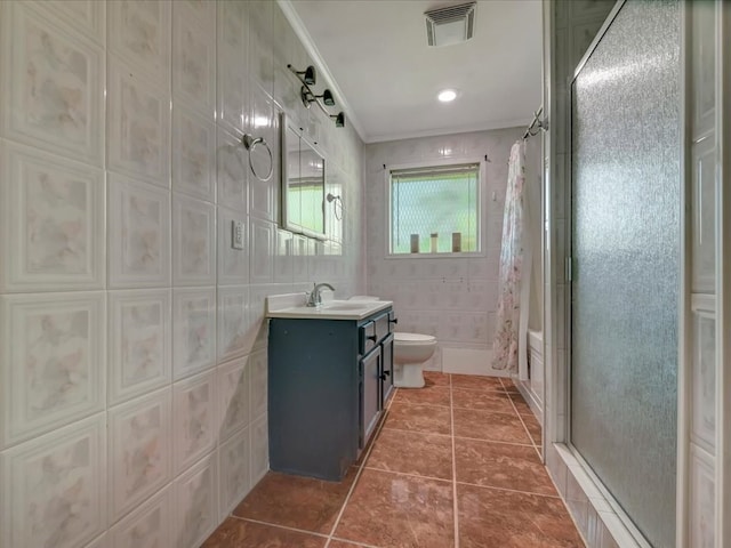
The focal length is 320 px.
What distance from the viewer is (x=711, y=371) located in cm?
63

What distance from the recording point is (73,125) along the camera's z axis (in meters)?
0.73

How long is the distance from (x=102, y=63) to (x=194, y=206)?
1.40 feet

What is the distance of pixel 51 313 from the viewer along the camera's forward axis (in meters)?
0.69

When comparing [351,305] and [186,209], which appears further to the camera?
[351,305]

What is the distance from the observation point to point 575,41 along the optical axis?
1.47m

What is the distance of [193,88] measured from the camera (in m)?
1.09

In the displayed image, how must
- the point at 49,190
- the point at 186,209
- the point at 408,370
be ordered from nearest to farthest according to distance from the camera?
the point at 49,190 → the point at 186,209 → the point at 408,370

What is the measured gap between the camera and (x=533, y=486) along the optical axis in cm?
142

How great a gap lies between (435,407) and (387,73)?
2.45 meters

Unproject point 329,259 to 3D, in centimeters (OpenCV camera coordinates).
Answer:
(-27, -11, 239)

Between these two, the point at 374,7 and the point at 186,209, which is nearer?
the point at 186,209

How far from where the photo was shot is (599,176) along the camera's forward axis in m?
1.21

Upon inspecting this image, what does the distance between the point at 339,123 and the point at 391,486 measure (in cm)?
220

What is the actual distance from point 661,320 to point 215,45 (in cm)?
173

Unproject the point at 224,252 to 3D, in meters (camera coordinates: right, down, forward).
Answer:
(-0.55, -0.08, 1.24)

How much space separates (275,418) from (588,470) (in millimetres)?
1347

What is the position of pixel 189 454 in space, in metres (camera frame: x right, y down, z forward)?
(-0.60, 0.61, 1.07)

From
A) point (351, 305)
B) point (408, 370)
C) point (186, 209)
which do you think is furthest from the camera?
point (408, 370)

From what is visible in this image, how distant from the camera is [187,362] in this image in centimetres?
107

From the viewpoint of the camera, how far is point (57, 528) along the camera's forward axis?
2.30 ft

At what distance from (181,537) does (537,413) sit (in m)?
2.06

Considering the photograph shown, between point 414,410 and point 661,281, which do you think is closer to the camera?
point 661,281
